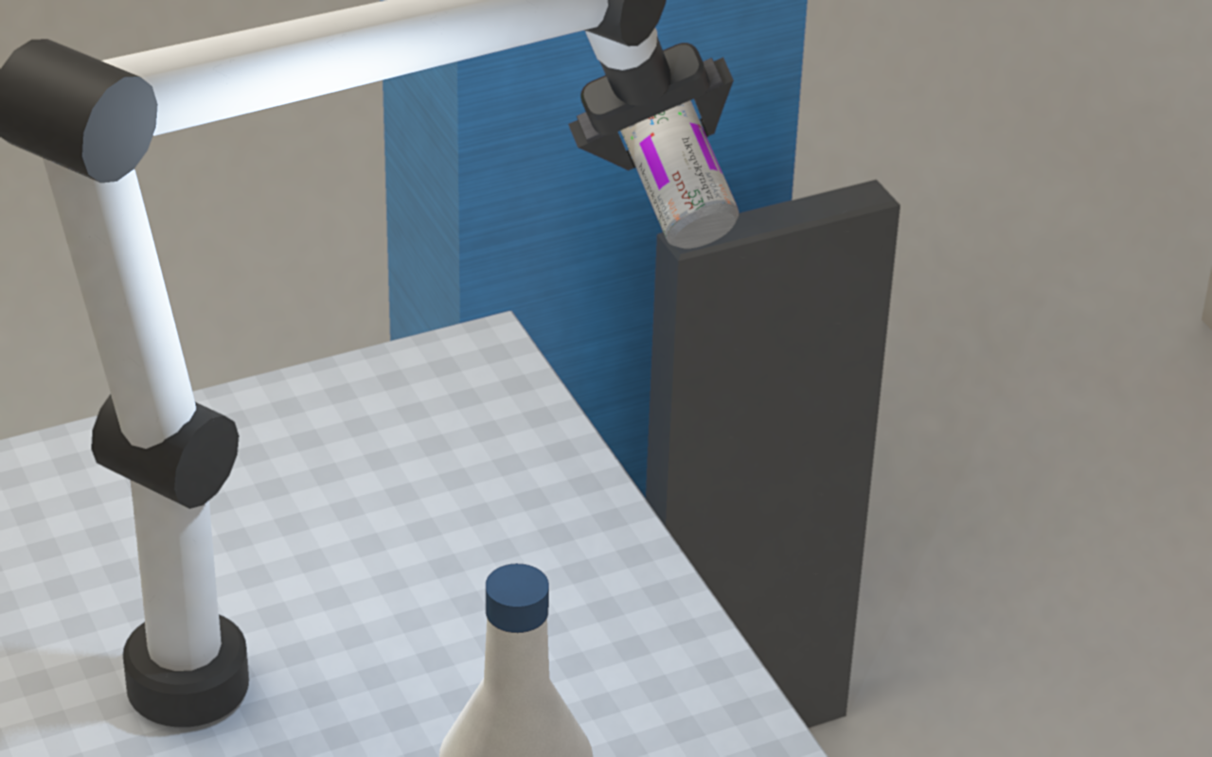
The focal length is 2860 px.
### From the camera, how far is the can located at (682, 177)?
The distance from the camera to the can located at (682, 177) comes out to 1.95 meters.

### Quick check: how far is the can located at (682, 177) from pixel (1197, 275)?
In the real scene, the can located at (682, 177) and pixel (1197, 275) are separated by 1.86 meters, point to point.

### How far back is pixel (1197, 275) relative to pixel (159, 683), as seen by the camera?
Depth-wise, pixel (1197, 275) exceeds pixel (159, 683) by 2.02 meters.

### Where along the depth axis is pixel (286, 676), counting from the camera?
Relative to the camera, pixel (286, 676) sits at a depth of 1.71 meters.

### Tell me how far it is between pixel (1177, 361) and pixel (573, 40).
From pixel (1177, 361) to pixel (573, 40) it is 1.29 meters.

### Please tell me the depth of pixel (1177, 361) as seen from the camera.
Pixel (1177, 361) sits 3.53 meters from the camera.

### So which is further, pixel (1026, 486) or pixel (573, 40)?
Of pixel (1026, 486) and pixel (573, 40), the camera is farther from pixel (1026, 486).

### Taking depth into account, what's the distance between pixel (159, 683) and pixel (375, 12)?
distance from pixel (159, 683) to pixel (375, 12) is roughly 0.41 meters

